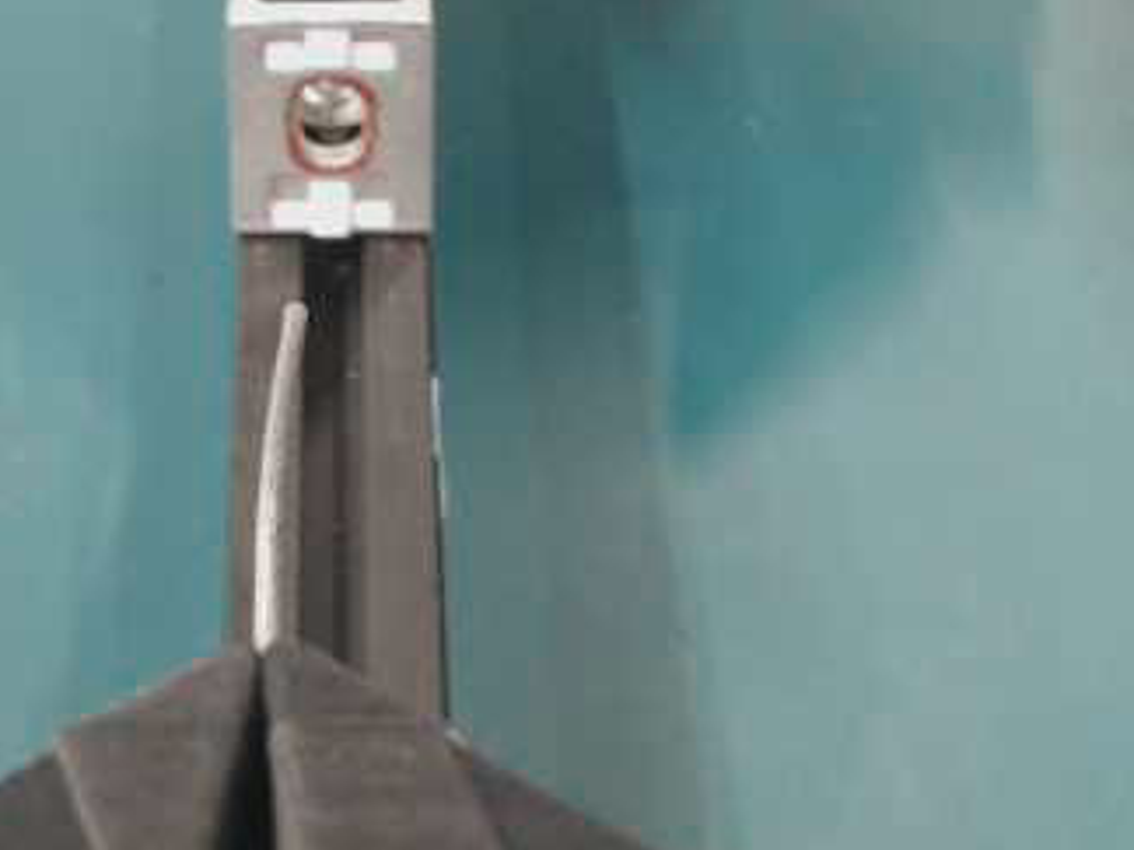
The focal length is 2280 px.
Please tell me the depth of the small silvery square metal fitting @ 330,78 as seen from the camera.
1. 43.0 cm
2. 21.4 cm
-> 2. 21.4 cm
How wide is the small silvery square metal fitting @ 330,78, for grasping purposes?
1. 0.2 cm
2. 1.9 cm
3. 0.4 cm
4. 0.9 cm
-> 2. 1.9 cm
